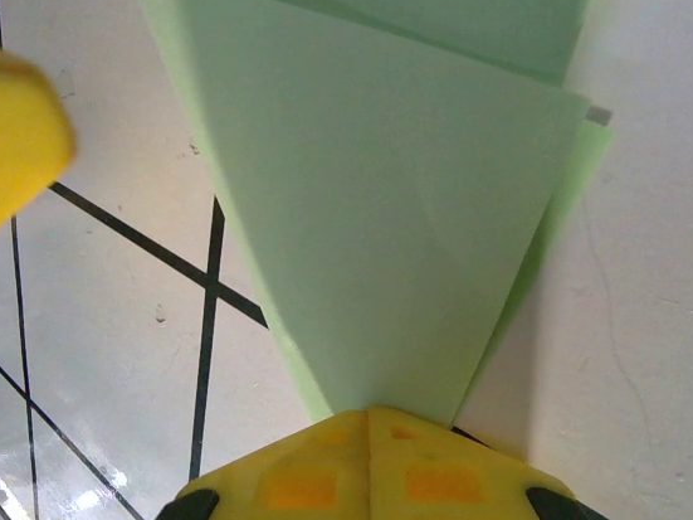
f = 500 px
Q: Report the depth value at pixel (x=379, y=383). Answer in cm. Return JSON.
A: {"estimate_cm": 9.1}
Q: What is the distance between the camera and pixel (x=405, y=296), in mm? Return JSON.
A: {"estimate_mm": 82}
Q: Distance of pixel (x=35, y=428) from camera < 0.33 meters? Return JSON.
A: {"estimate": true}
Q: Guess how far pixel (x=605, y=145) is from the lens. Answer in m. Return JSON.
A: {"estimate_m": 0.060}
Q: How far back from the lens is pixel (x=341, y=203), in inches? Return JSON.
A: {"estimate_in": 3.4}
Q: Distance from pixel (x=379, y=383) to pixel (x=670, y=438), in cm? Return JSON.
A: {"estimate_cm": 4.5}
